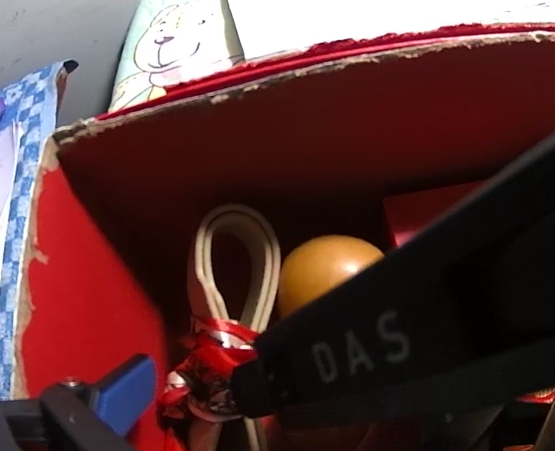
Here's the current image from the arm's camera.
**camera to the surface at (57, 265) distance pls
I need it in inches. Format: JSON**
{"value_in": 5.3}

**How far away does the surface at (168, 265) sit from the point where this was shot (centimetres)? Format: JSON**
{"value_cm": 23.3}

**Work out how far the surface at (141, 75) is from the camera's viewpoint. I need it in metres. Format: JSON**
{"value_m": 0.363}

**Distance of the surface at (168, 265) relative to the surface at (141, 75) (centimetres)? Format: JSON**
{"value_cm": 21.6}

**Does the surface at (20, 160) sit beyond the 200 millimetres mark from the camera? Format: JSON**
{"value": true}

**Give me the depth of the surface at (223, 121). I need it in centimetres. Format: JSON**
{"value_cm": 15.1}

